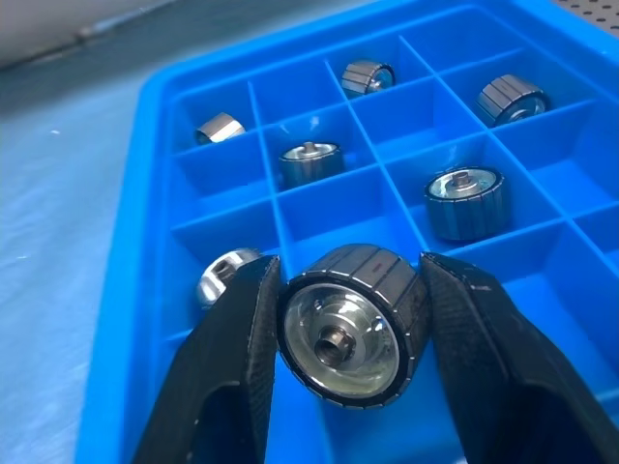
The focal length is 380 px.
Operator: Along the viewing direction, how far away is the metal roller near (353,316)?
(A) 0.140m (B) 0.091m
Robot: (B)
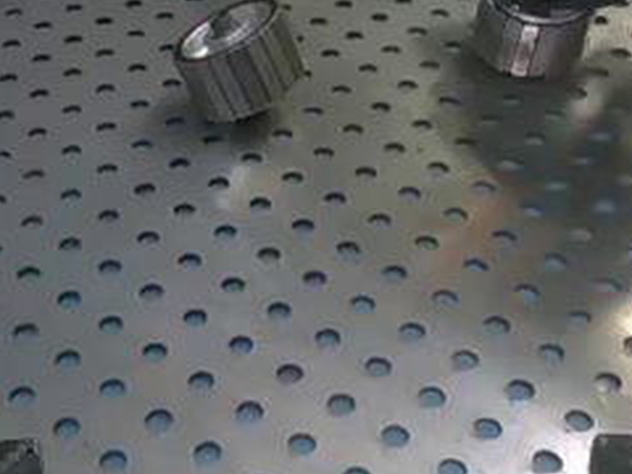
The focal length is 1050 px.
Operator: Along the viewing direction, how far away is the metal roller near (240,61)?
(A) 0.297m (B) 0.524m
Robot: (A)
